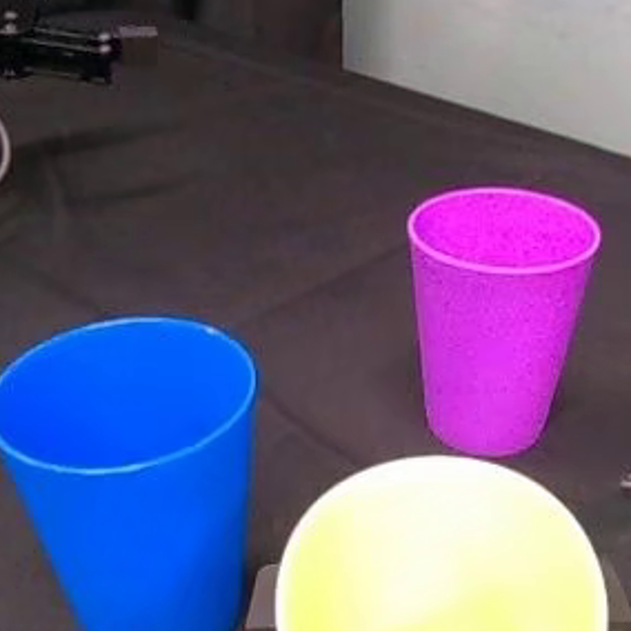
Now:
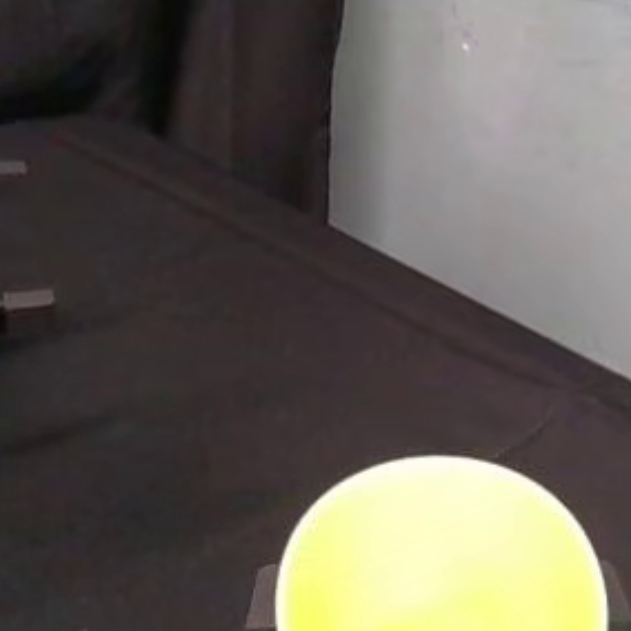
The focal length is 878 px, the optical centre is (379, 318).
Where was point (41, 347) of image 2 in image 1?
[121, 145]
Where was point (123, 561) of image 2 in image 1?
[216, 253]
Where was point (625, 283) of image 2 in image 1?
[613, 137]
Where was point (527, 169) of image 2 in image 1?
[522, 44]
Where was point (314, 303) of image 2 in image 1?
[346, 115]
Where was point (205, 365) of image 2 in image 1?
[261, 151]
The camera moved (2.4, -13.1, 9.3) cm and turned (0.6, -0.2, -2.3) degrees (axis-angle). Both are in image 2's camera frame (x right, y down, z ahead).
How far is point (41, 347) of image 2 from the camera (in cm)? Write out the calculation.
Match in image 1: (121, 145)
Lens distortion: small
Without the rotation = (121, 145) rotated by (-0.6, 0.2, 2.3) degrees = (132, 145)
Disparity in y = 145 - 347 = -202 px
Pixels from centre = 145 - 318 = -173 px
Depth = (focal length × move down - pixels from centre × move ahead) / disparity = (878 × (-13.1) - (-173) × 9.3) / (-202) = (-11501.8 - (-1608.9)) / (-202) = -9892.9 / (-202) = 49.0 cm
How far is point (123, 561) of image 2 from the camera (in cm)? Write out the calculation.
Match in image 1: (216, 253)
Lens distortion: small
Without the rotation = (216, 253) rotated by (-0.6, 0.2, 2.3) degrees = (222, 256)
Disparity in y = 256 - 561 = -305 px
Pixels from centre = 256 - 318 = -62 px
Depth = (focal length × move down - pixels from centre × move ahead) / disparity = (878 × (-13.1) - (-62) × 9.3) / (-305) = (-11501.8 - (-576.6)) / (-305) = -10925.2 / (-305) = 35.8 cm
